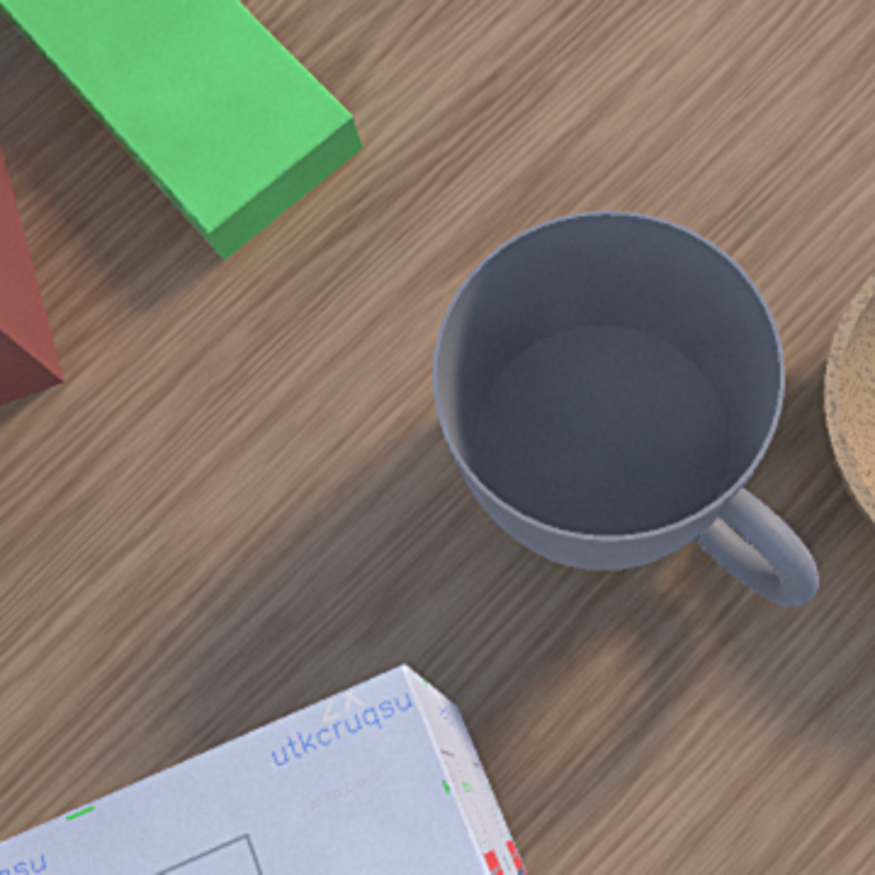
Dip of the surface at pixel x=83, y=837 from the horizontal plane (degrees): 0 degrees
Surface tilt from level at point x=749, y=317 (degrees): 89 degrees
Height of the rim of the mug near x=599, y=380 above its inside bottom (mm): 68 mm
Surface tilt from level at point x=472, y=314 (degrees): 88 degrees
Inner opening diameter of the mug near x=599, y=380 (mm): 88 mm
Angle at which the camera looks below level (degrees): 72 degrees
